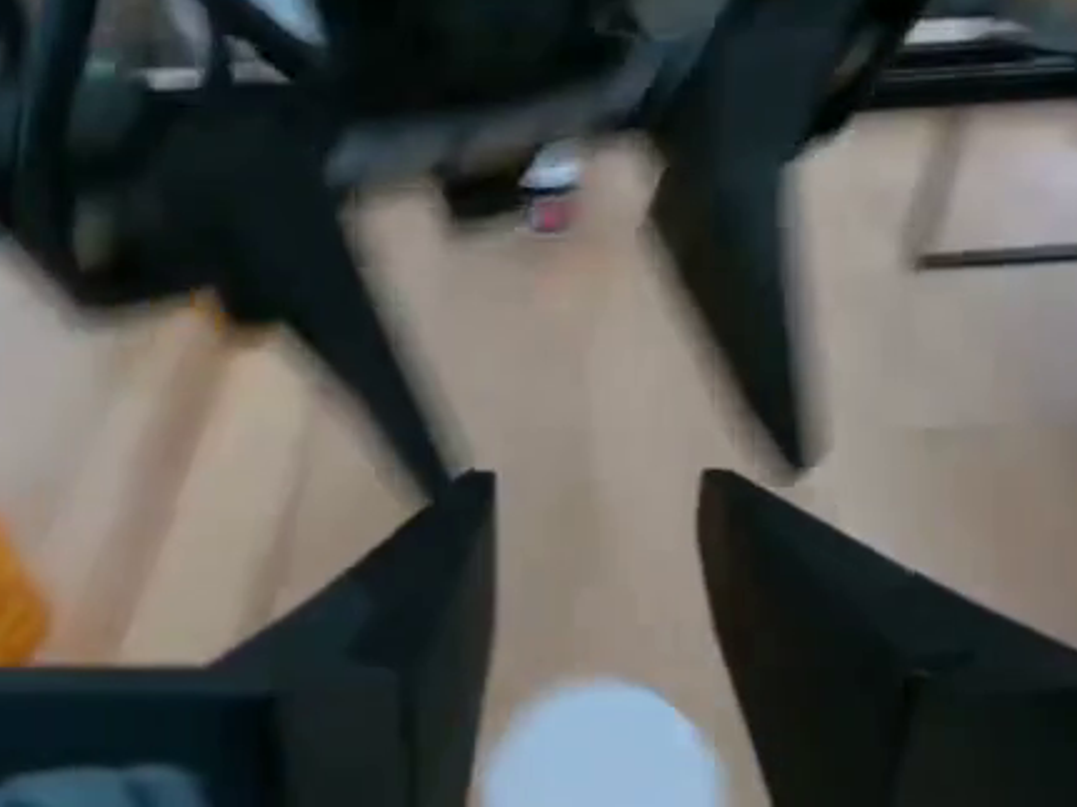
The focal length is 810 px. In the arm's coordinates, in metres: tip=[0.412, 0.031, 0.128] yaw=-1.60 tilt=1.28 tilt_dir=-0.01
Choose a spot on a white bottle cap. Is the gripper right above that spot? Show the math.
White bottle cap: at (605, 753)
Where the gripper would land: (600, 765)
Offset right in the picture ≈ 0.001 m
Offset up in the picture ≈ 0.002 m
Picture right, in the arm's axes = (cos(yaw), sin(yaw)) = (cos(-1.60), sin(-1.60)) = (-0.029, -1.000)
Picture up, in the arm's axes = (-sin(yaw), cos(yaw)) = (1.000, -0.029)
Move = offset right × picture right + offset up × picture up = 0.001 × (-0.029, -1.000) + 0.002 × (1.000, -0.029) = (0.002, -0.001) m
Goal = tip + move = (0.412, 0.031) + (0.002, -0.001) = (0.414, 0.030) m
Distance to move = √(0.002² + (-0.001)²) = 0.002 m
Lined up (within 0.02 m)? 0.002 < 0.02, so yes
